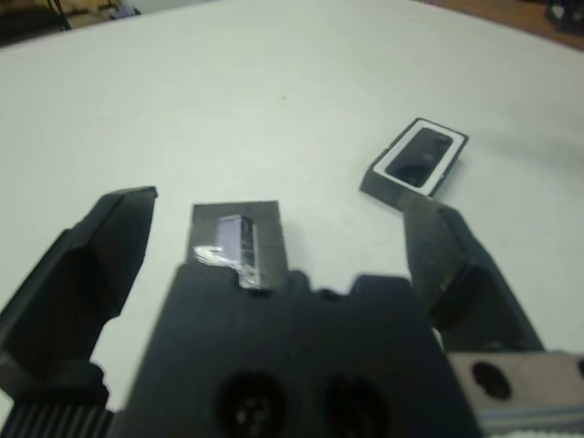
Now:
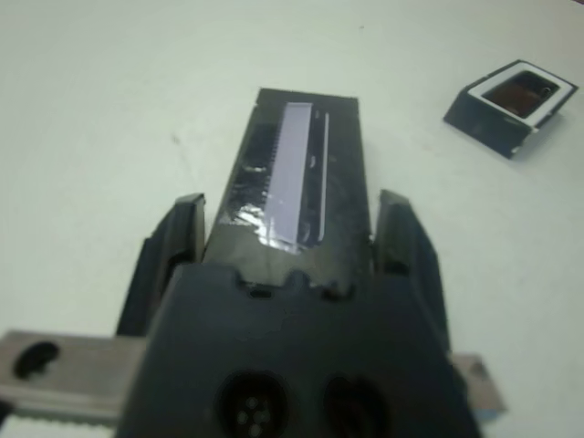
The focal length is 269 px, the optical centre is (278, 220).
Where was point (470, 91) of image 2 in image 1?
[375, 168]
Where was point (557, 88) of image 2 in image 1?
[451, 142]
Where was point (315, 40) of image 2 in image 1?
[242, 121]
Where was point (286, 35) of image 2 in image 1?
[215, 119]
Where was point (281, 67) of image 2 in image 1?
[214, 158]
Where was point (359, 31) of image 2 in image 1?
[281, 104]
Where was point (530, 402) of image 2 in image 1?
out of view
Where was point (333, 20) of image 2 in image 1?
[257, 95]
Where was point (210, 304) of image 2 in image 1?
on the gripper
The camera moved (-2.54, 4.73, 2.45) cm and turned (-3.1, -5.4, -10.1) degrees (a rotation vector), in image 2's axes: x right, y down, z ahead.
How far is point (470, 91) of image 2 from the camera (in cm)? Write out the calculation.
Match in image 1: (375, 168)
Lens distortion: small
Corrected for the turn = (375, 168) rotated by (3.1, 5.4, 10.1) degrees = (415, 171)
Disparity in y = 171 - 91 = 80 px
Pixels from centre = 171 - 220 = -49 px
Depth = (focal length * move down - pixels from centre * move ahead) / disparity = (269 * 4.73 - (-49) * 2.45) / 80 = (1272.37 - (-120.05)) / 80 = 1392.42 / 80 = 17.4 cm
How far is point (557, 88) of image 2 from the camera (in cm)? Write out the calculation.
Match in image 1: (451, 142)
Lens distortion: too large to triangulate
Depth ~ 18.7 cm
